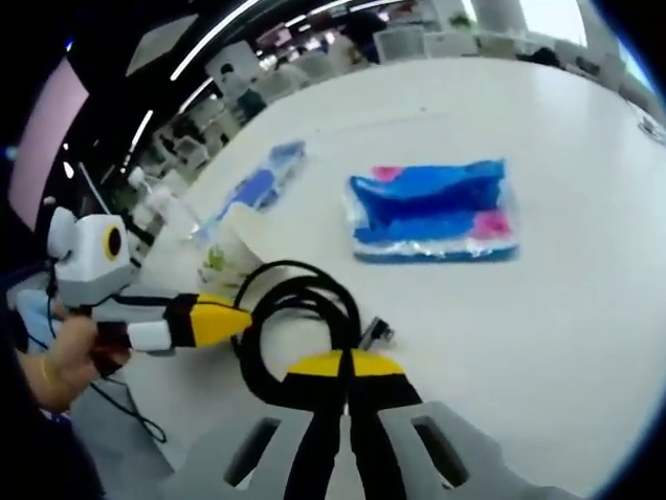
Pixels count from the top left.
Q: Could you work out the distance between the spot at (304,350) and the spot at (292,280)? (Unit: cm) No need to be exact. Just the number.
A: 6
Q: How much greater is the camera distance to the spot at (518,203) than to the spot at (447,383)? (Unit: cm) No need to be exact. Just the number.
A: 4
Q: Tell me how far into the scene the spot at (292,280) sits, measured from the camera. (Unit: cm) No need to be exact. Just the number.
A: 18
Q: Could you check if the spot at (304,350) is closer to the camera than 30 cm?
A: Yep
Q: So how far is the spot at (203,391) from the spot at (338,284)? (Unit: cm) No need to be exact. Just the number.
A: 18
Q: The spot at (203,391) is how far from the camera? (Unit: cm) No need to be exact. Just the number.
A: 16
